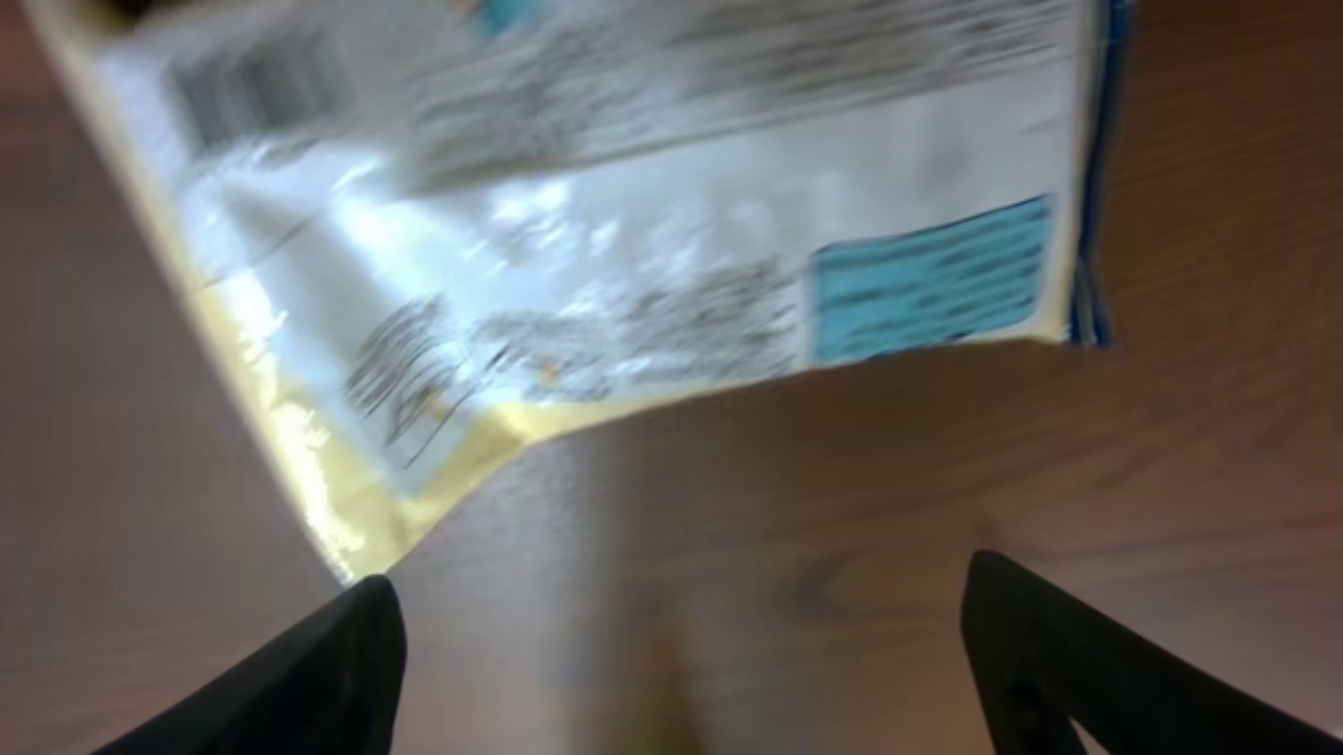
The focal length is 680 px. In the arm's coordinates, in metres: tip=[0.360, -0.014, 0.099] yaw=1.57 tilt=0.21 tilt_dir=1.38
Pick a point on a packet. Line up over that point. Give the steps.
Packet: pixel (630, 231)
Where the gripper would land: (588, 325)
Gap right in the image ≈ 0.013 m
Gap up in the image ≈ 0.026 m
Image right, in the arm's axes = (cos(yaw), sin(yaw)) = (cos(1.57), sin(1.57)) = (0.001, 1.000)
Image up, in the arm's axes = (-sin(yaw), cos(yaw)) = (-1.000, 0.001)
Move = gap right × image right + gap up × image up = 0.013 × (0.001, 1.000) + 0.026 × (-1.000, 0.001) = (-0.026, 0.013) m
New position = tip + move = (0.360, -0.014) + (-0.026, 0.013) = (0.334, -0.001) m
Distance to move = √((-0.026)² + 0.013²) = 0.029 m
Lined up to begin with (within 0.02 m)? 0.029 ≥ 0.02, so no
